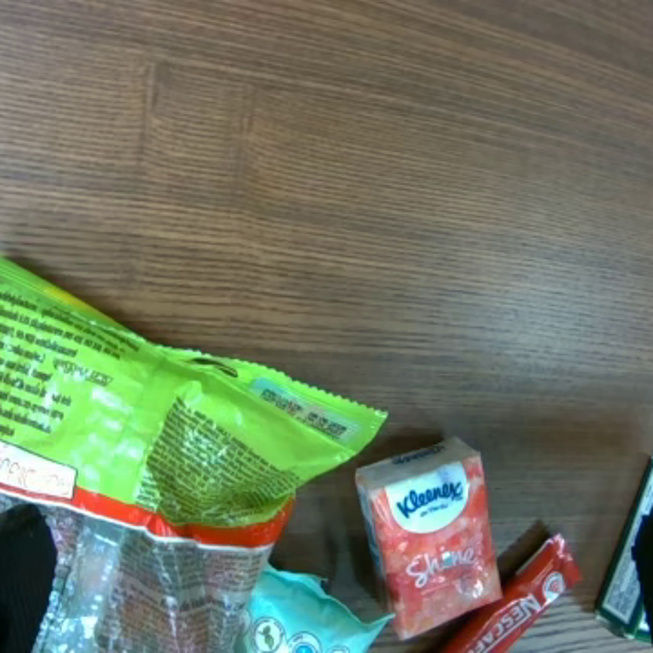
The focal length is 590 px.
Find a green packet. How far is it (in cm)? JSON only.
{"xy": [167, 438], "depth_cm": 18.7}
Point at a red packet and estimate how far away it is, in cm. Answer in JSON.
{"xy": [421, 488], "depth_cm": 24.3}
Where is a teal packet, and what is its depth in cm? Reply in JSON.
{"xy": [300, 623], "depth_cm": 23.2}
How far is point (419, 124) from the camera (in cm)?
25.6
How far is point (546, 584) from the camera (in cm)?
29.7
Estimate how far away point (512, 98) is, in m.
0.27
